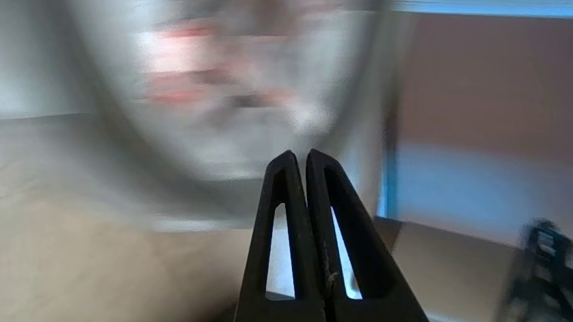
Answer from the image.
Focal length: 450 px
Query: Camera distance of the point at (413, 212)?
[A] 1.47 m
[B] 5.30 m
[C] 2.79 m
Result: A
Query: At what distance from the camera does the point at (470, 321) appear?
[A] 2.57 m
[B] 1.19 m
Result: B
Query: How far back from the lens is the point at (525, 220)?
[A] 2.57 m
[B] 5.17 m
[C] 1.28 m
Result: C
Query: the point at (446, 238) vs the point at (24, 234), which is further away
[A] the point at (24, 234)
[B] the point at (446, 238)
Result: B
Query: What's the depth of the point at (488, 156) in this frame?
[A] 0.61 m
[B] 0.31 m
[C] 1.21 m
[D] 2.39 m
Result: C
Query: How far does the camera sit from the point at (558, 208)?
[A] 2.11 m
[B] 1.20 m
Result: B
